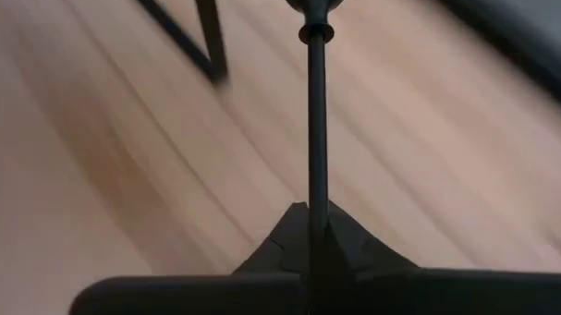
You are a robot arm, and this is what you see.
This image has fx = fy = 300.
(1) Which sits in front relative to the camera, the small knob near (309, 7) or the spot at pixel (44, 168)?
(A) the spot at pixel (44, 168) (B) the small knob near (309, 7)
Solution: (B) the small knob near (309, 7)
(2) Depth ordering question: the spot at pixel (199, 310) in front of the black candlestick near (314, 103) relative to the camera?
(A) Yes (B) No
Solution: (A) Yes
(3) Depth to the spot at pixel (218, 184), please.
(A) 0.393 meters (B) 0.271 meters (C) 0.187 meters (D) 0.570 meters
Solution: (C) 0.187 meters
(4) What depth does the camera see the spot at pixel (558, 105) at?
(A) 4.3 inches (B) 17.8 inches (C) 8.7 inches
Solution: (C) 8.7 inches
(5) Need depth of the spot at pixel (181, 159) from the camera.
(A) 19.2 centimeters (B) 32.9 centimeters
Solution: (A) 19.2 centimeters
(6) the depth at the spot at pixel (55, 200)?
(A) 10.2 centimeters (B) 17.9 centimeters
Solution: (B) 17.9 centimeters
